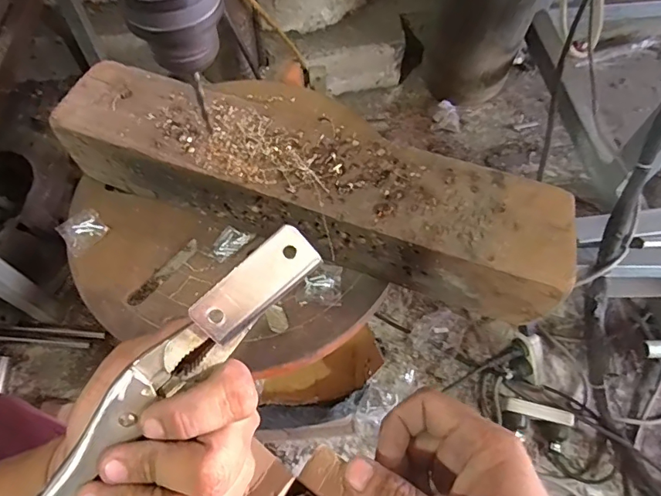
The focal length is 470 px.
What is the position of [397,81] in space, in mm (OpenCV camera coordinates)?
(167, -424, 1207)

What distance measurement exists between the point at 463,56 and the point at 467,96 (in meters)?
0.132

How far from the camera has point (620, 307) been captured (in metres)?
0.947

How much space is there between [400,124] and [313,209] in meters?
0.901

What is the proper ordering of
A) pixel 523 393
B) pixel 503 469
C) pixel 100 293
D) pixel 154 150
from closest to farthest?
pixel 503 469 → pixel 154 150 → pixel 100 293 → pixel 523 393

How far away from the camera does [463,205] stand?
0.346m

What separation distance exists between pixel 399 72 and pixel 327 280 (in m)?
0.938

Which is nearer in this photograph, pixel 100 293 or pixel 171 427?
pixel 171 427

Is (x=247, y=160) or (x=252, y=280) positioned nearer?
(x=252, y=280)

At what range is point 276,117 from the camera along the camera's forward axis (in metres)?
0.375

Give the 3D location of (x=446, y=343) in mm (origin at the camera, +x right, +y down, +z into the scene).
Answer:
(220, 182, 913)

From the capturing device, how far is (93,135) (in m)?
0.364

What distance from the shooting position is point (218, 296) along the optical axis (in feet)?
0.667

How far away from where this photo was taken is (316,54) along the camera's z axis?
111.5 centimetres

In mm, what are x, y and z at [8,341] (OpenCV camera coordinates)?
(-642, 186, 898)

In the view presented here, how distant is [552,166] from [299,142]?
951 millimetres

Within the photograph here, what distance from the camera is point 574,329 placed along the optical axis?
0.951 meters

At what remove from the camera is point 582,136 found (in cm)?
97.5

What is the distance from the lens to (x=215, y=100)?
383 mm

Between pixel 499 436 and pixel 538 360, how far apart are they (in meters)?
0.646

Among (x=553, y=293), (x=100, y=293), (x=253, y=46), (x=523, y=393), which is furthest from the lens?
(x=523, y=393)

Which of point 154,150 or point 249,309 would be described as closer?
point 249,309

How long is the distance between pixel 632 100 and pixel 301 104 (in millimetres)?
1077
